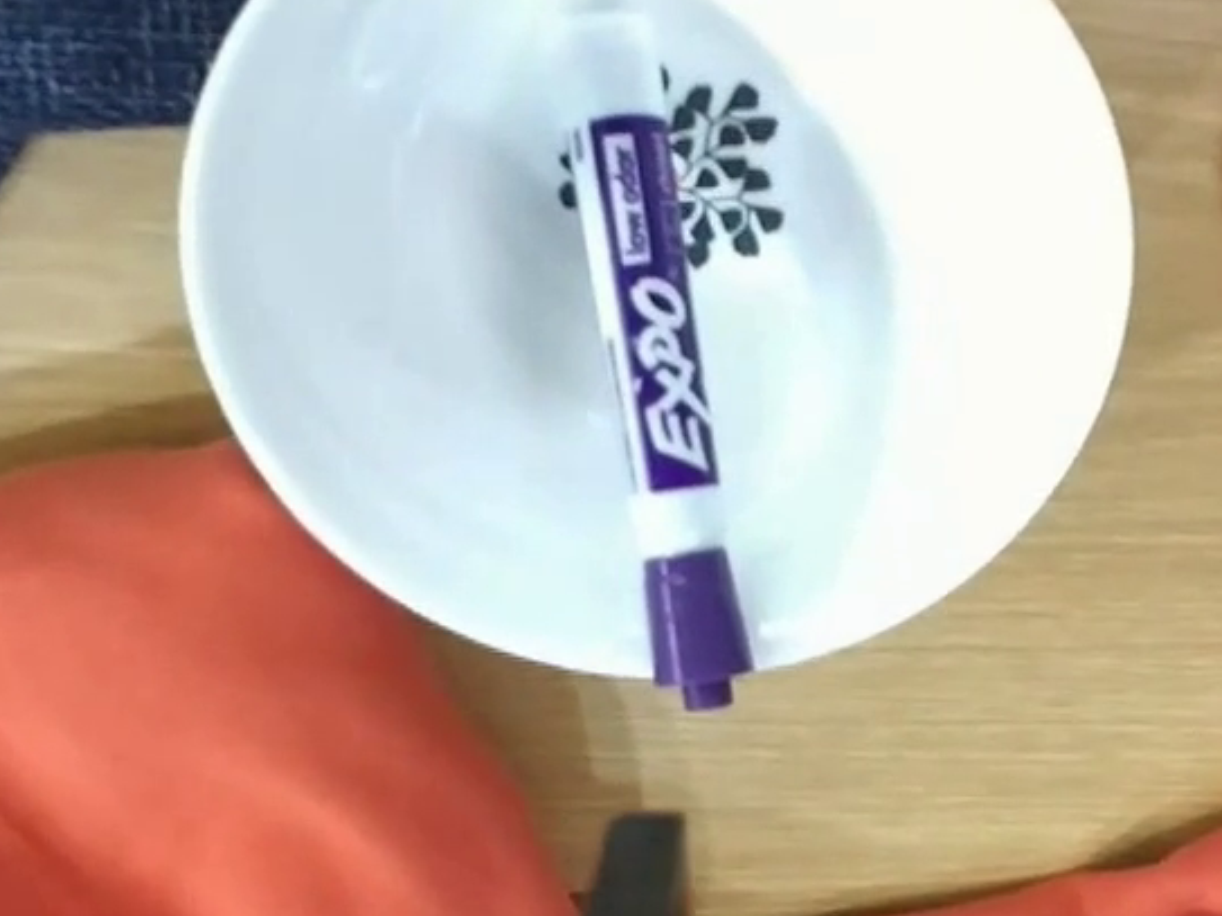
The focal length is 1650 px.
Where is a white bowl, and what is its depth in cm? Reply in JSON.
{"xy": [354, 417], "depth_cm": 29.6}
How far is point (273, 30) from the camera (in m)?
0.242
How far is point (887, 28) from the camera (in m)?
0.274
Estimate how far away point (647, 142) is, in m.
0.284
